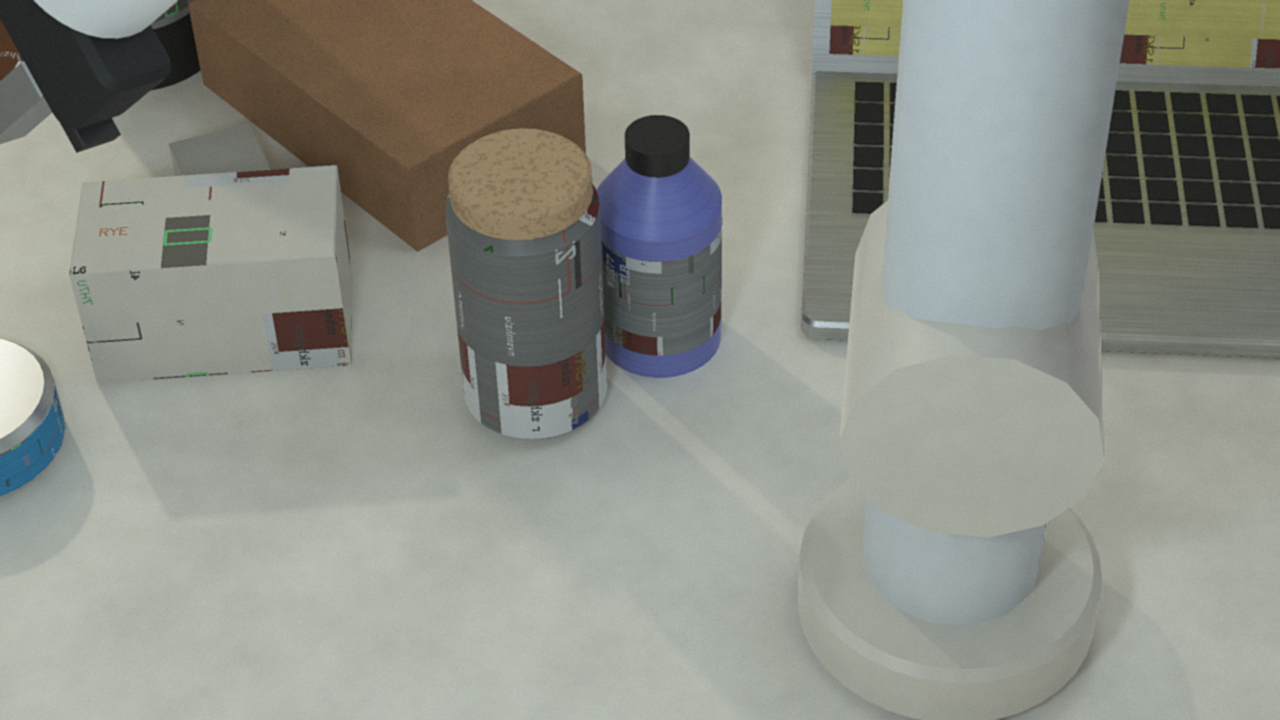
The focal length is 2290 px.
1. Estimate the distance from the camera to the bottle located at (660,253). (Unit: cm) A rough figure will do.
106 centimeters
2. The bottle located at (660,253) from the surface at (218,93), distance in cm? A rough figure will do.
34 centimeters
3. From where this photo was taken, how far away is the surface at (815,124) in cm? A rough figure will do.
124 centimeters
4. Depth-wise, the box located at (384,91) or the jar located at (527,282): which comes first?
The jar
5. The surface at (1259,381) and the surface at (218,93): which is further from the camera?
The surface at (218,93)
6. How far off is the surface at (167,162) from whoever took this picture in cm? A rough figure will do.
124 centimeters
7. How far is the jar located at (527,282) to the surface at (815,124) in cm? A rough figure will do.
28 centimeters
